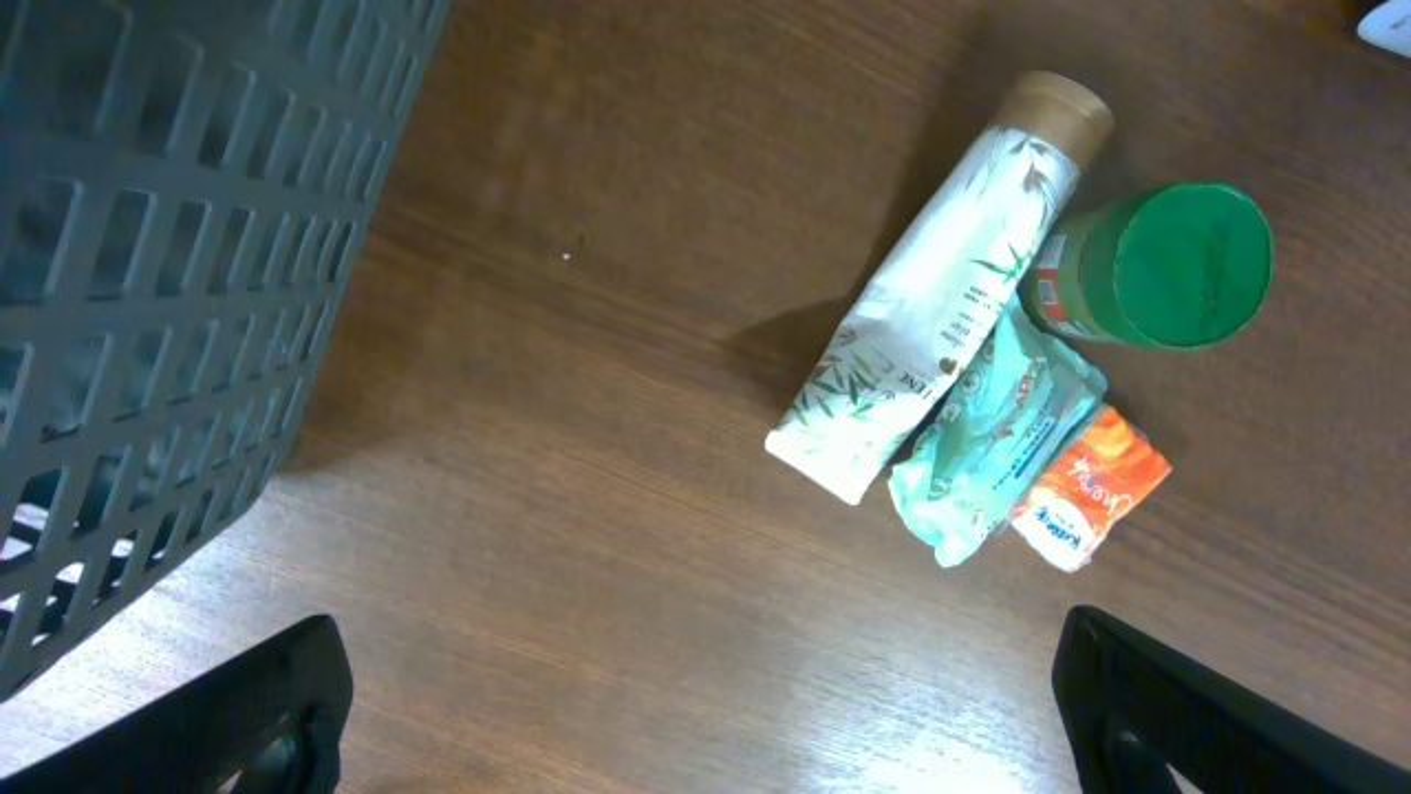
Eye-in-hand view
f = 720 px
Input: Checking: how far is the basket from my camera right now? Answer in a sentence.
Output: The range from the camera to the basket is 18.9 cm.
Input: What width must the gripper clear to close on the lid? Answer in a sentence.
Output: A grasp on the lid requires a jaw opening of about 6.5 cm.
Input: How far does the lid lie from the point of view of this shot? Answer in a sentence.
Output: Relative to the camera, the lid sits at a depth of 28.0 cm.
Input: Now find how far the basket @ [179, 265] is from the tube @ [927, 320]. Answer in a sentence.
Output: A straight line from the tube to the basket would be 28.0 cm long.
